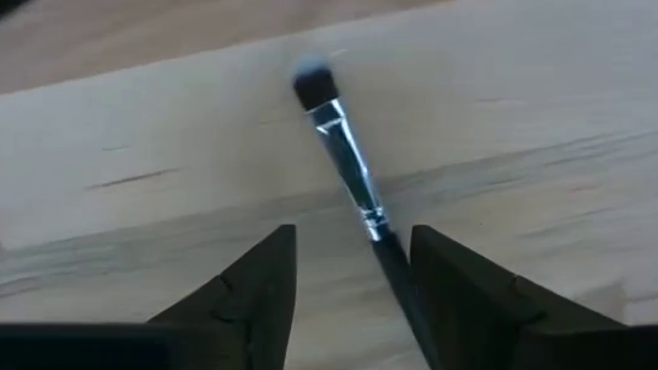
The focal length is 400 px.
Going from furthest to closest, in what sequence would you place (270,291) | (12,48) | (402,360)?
(402,360)
(12,48)
(270,291)

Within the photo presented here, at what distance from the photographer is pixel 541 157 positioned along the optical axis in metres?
0.118

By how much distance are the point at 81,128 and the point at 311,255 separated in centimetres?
7.6

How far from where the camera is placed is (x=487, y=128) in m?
0.115

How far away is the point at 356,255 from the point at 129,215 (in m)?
0.069

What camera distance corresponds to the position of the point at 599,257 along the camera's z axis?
0.127m

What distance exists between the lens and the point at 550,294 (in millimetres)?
69

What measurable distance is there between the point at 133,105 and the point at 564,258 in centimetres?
13.8

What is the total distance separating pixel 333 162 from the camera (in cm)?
11.5

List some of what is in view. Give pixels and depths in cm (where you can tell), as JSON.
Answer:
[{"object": "handle", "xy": [408, 301]}, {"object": "thin dark brush", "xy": [348, 166], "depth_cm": 11.5}]

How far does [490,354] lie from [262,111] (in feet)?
0.262

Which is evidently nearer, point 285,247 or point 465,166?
point 285,247

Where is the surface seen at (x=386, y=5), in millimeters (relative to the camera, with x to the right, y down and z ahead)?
(15, -48, 105)

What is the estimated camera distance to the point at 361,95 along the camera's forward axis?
11.1cm

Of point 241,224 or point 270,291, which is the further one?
point 241,224

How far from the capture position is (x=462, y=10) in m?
0.106

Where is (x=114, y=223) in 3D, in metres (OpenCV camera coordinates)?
(-0.064, 0.011, 0.118)

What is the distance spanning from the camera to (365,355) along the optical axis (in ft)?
0.437
